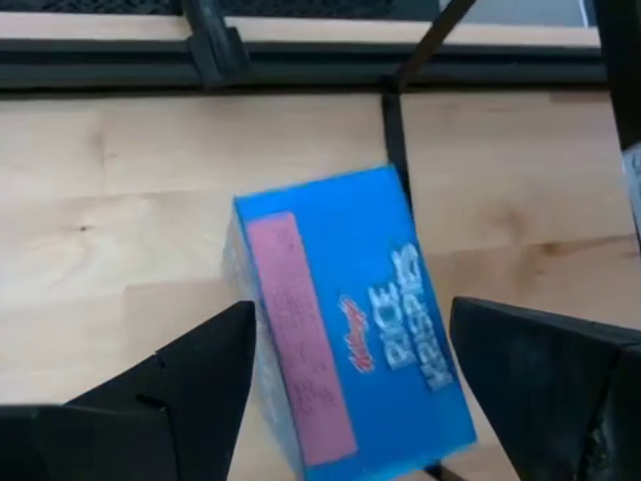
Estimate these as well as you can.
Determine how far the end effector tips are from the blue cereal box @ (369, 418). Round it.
1 in
